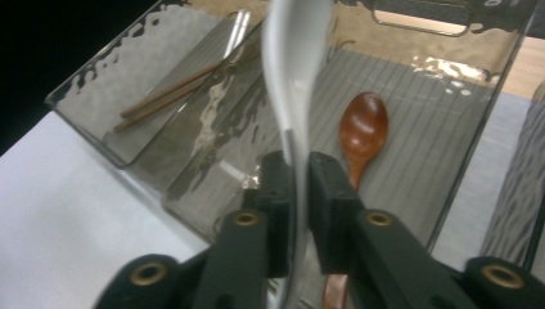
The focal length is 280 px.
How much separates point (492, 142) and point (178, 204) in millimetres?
251

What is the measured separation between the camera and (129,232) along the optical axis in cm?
27.1

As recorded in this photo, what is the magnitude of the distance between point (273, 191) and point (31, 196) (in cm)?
38.3

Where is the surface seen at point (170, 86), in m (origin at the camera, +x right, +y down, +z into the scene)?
(-0.124, -0.082, 0.340)

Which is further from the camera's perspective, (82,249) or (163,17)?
(163,17)

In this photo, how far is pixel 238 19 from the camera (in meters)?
0.381

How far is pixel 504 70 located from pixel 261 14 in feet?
0.965

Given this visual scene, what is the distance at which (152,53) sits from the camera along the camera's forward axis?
34.2 cm

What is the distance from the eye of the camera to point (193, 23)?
0.370 metres

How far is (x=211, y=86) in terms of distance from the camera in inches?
9.37

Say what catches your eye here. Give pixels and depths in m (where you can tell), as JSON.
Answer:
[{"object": "white spoon", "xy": [289, 71]}, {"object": "brown spoon", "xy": [361, 131], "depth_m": 0.237}]

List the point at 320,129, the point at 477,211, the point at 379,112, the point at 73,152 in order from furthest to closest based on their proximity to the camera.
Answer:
the point at 73,152
the point at 320,129
the point at 379,112
the point at 477,211

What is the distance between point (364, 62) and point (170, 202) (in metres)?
0.238

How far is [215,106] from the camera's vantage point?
0.251 meters

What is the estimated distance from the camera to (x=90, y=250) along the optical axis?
0.893 feet

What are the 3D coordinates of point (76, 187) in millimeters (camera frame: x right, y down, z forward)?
(-223, 37, 317)

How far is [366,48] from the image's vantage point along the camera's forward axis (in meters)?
0.300

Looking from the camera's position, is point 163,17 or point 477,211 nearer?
point 477,211
